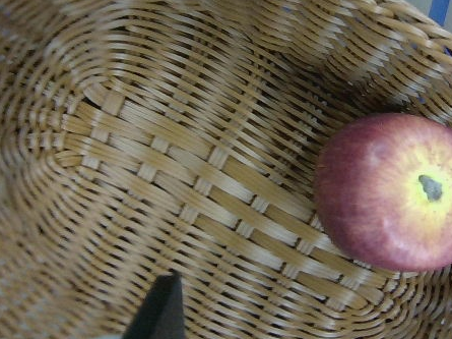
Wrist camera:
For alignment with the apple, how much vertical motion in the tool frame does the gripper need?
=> Up 19 mm
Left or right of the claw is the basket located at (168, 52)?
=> Left
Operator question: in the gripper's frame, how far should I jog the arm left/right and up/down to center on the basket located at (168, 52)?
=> Left 77 mm, then up 82 mm
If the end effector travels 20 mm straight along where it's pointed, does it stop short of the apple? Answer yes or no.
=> Yes
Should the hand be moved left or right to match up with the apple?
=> Right
